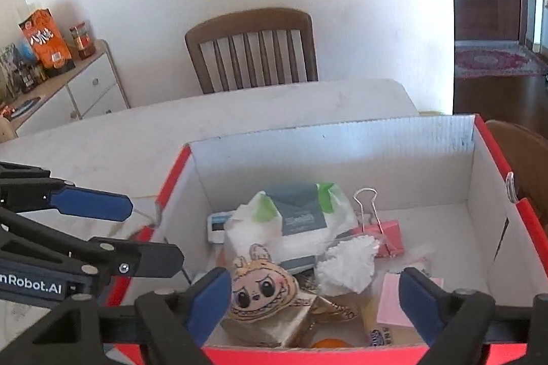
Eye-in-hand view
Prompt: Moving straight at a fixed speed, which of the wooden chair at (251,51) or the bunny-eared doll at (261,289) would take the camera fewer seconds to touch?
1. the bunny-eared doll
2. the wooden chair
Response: 1

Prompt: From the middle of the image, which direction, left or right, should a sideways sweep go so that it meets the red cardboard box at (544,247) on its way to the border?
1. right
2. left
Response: 1

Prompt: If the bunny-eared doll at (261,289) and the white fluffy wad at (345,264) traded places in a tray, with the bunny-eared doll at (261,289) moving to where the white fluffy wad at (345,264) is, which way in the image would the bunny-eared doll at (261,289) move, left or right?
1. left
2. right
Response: 2

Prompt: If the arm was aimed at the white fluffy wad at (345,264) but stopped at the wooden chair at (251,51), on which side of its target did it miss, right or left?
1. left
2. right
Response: 1

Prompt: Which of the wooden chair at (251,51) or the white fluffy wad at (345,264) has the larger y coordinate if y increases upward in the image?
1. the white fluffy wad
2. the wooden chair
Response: 2

